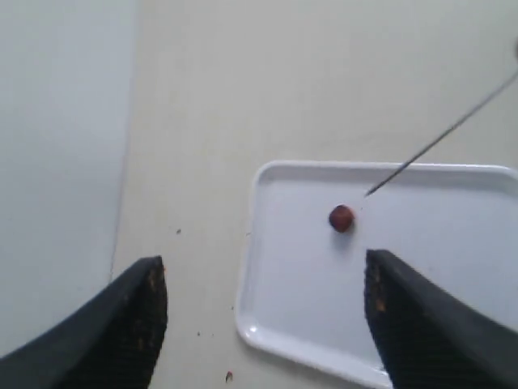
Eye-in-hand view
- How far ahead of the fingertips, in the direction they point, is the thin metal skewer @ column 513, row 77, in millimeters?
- Around 252 mm
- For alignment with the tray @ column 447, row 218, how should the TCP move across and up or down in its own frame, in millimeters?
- Right 163 mm, then down 84 mm
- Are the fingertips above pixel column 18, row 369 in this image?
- Yes
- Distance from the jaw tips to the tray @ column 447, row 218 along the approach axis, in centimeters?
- Around 21 cm
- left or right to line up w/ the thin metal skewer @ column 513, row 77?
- Right
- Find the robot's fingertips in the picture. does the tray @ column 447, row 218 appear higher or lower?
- Higher
